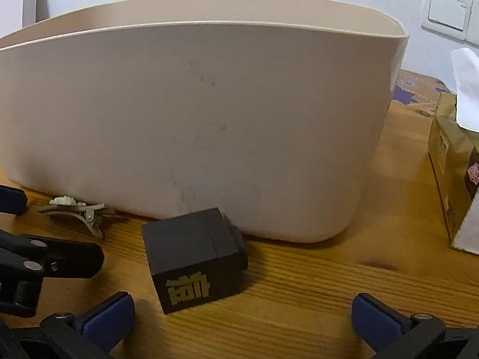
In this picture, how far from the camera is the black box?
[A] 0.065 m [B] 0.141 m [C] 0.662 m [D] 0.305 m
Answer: B
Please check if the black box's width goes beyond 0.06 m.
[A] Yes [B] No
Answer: B
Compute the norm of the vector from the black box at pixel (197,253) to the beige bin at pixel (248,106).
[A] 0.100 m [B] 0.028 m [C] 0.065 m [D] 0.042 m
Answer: C
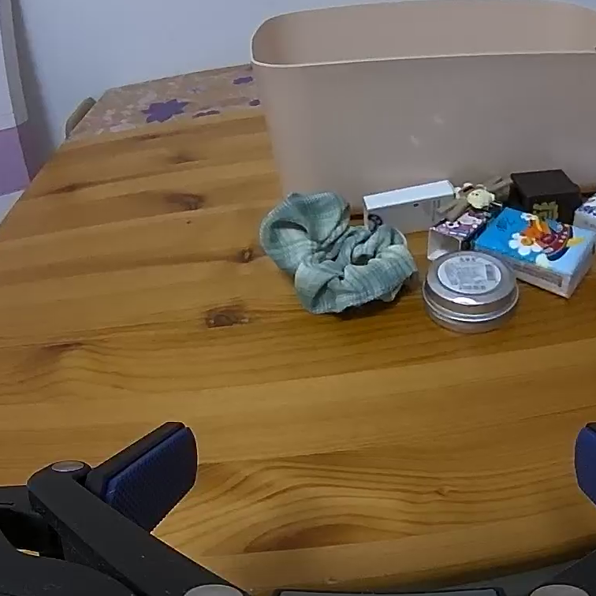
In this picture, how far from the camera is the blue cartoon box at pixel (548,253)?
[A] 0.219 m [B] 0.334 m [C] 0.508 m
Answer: B
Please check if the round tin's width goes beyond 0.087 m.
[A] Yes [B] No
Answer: B
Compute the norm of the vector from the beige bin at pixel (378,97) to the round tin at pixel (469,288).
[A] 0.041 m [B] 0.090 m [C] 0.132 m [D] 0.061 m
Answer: C
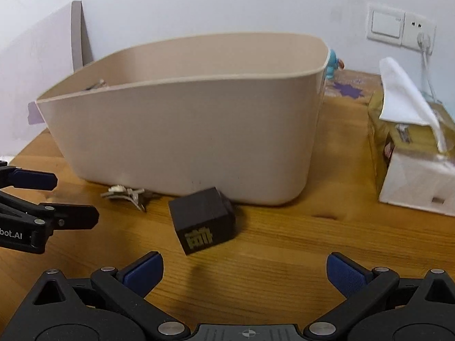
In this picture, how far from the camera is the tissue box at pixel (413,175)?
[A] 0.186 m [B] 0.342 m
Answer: A
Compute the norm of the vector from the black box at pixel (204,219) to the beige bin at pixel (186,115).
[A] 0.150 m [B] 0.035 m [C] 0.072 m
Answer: C
